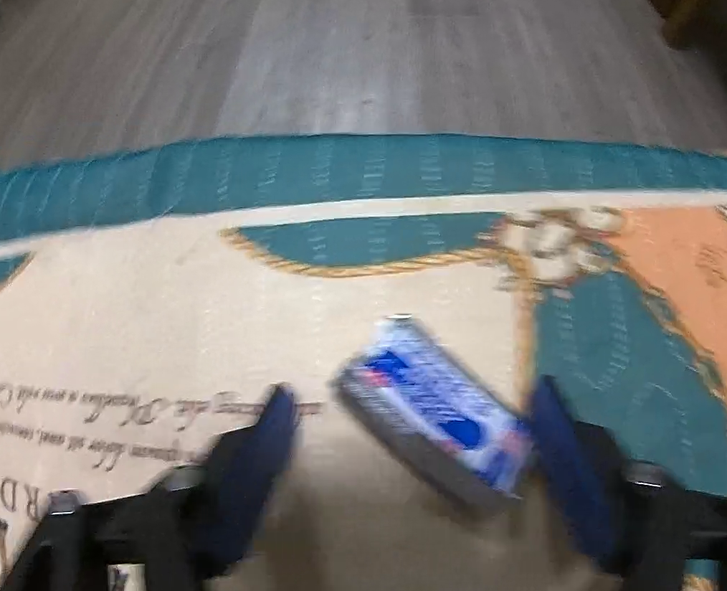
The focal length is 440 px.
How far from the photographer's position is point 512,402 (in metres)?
0.120

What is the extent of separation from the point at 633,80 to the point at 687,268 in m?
0.505

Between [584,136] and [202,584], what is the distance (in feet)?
1.696

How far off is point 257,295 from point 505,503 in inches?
3.87

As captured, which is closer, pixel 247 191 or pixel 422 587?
pixel 422 587

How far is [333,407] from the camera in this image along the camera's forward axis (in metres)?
0.126

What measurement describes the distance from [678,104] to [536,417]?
1.912 ft

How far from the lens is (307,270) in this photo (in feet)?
0.462

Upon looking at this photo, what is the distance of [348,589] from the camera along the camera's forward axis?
10.6cm

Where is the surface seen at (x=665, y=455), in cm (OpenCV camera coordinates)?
(9.1, 5.1, 10.6)

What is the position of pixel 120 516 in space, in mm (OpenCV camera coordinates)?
(-49, 44, 70)

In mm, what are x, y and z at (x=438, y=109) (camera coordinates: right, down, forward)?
(81, -210, 462)

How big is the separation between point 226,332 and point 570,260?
0.113m

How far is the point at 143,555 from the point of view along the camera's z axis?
0.192 ft

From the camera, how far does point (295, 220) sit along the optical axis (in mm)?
147

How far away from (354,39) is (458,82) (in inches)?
6.55

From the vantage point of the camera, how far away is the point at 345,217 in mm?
145

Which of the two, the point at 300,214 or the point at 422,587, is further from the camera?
the point at 300,214

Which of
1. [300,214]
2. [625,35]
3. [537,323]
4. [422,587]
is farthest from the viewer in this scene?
[625,35]

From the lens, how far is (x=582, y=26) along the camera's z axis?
51.3cm

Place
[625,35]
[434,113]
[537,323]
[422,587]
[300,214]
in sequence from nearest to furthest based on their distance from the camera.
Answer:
1. [422,587]
2. [537,323]
3. [300,214]
4. [434,113]
5. [625,35]

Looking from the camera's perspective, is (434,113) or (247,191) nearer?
(247,191)

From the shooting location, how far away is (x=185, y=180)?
157 millimetres
